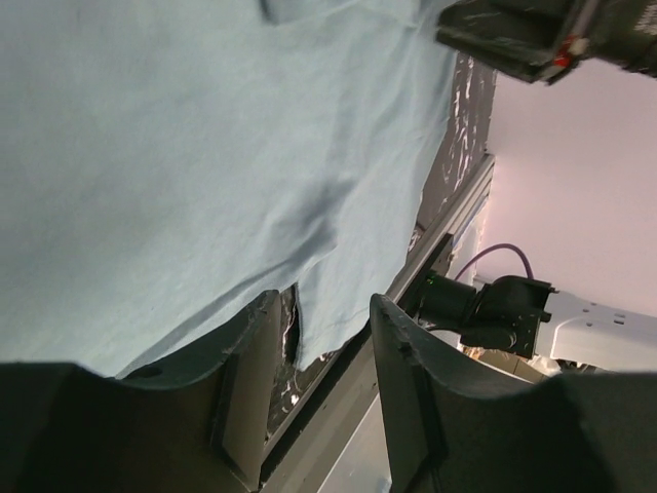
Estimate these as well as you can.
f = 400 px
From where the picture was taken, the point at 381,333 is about 13.1 centimeters away.
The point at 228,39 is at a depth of 17.0 centimeters.
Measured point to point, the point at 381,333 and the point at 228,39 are 13.7 centimeters apart.
